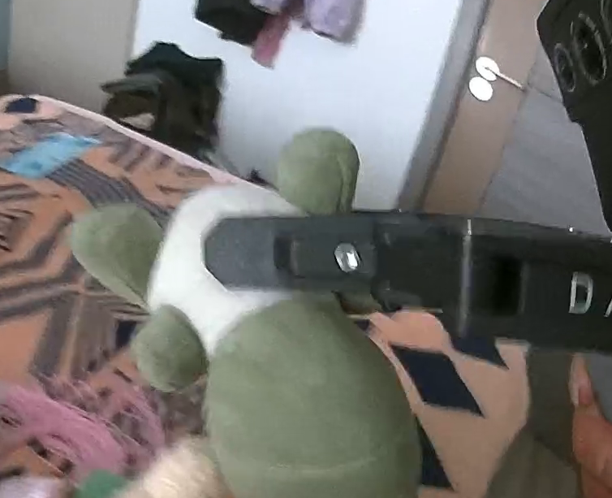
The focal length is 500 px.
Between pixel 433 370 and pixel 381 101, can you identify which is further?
pixel 381 101

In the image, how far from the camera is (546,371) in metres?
1.406

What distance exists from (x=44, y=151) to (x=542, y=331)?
1.831ft

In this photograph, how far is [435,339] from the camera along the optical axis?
1.359 ft

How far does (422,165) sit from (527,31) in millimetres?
553

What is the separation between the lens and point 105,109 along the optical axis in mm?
1694

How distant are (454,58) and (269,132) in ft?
2.279

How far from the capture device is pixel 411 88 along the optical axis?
145.9cm

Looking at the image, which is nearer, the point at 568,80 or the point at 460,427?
the point at 568,80

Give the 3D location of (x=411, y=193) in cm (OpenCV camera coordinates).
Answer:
(33.3, -18.5, 156.7)

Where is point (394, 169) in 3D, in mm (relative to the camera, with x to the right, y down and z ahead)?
(284, -260, 1571)

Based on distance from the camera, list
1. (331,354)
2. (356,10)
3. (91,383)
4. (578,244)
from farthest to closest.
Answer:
(356,10) → (91,383) → (331,354) → (578,244)

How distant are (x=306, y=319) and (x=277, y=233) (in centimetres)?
2.2

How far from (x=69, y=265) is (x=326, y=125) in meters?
1.369

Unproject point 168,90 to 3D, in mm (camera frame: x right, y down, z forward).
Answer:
(-429, -555, 1600)

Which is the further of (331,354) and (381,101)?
(381,101)

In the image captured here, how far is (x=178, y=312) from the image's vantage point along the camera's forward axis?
0.136 metres

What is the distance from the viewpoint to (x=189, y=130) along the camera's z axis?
1.702m

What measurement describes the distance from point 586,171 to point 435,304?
1434 mm

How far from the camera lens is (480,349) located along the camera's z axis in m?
0.431

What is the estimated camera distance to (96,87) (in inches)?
79.32

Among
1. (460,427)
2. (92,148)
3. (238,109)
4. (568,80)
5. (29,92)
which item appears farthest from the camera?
(29,92)

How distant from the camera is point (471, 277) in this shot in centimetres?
9.3
